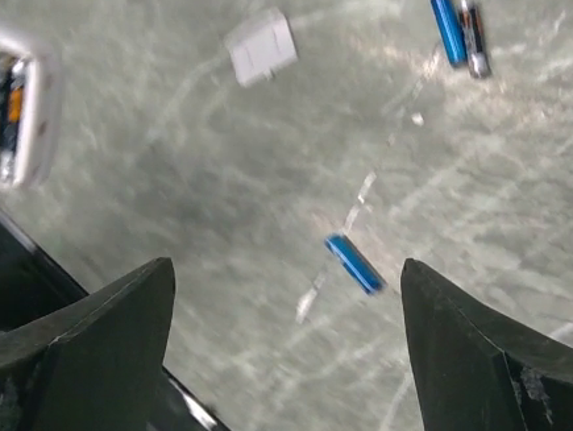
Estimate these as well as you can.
A string stretched from the spot at pixel (158,243) to the spot at pixel (494,336) would measure 35.5cm.
A string stretched from the spot at pixel (109,141) to the spot at pixel (300,382) would measure 25.5cm.
A string stretched from the spot at pixel (44,398) to the spot at pixel (428,349) would measure 7.7cm.
The nearer to the camera, of the spot at pixel (494,336) and the spot at pixel (268,378), is the spot at pixel (494,336).
